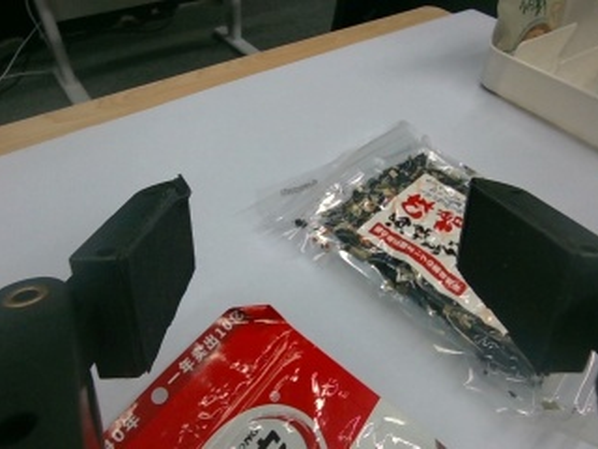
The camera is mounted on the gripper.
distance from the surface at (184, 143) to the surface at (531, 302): 35cm
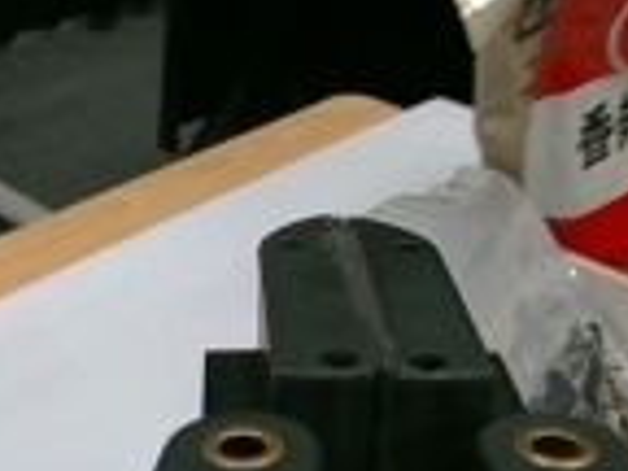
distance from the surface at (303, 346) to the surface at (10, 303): 38cm
